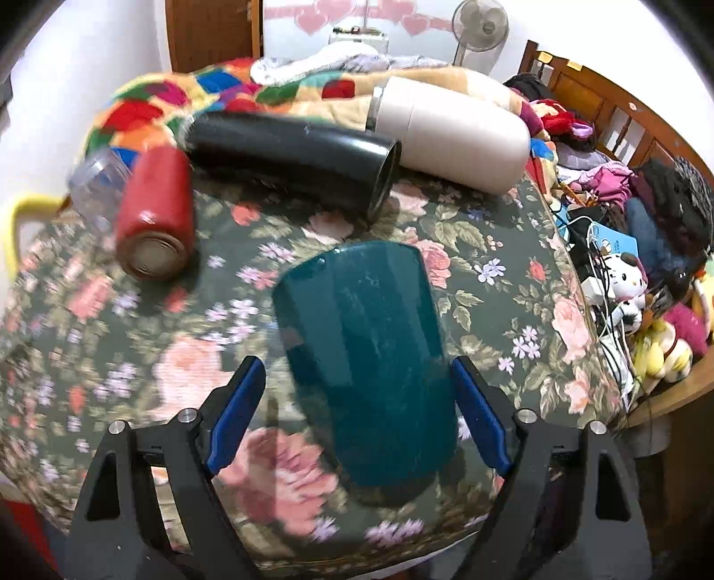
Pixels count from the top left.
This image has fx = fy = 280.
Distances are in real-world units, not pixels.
The spot at (424, 176) and the spot at (395, 170) sit about 4.8 centimeters from each other.
Of the spot at (487, 474) and the spot at (395, 170), the more distant from the viewpoint is the spot at (395, 170).
The depth of the spot at (499, 385) is 14.0 centimeters.
The estimated distance from the spot at (499, 385) to the spot at (392, 118) is 20.1 centimeters.
The camera is separated from the spot at (132, 369) by 12.6 centimeters.
Checking the spot at (452, 113) against the spot at (424, 176), the farther from the camera turns out to be the spot at (424, 176).
The estimated distance from the spot at (132, 369) to the spot at (487, 474) is 22.2 centimeters.
